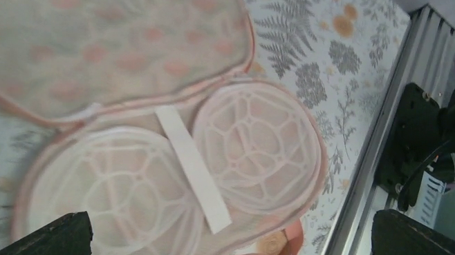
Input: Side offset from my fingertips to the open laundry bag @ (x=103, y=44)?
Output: Should be 13.7 centimetres to the left.
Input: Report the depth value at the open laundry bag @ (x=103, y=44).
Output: About 32.6 centimetres from the camera.
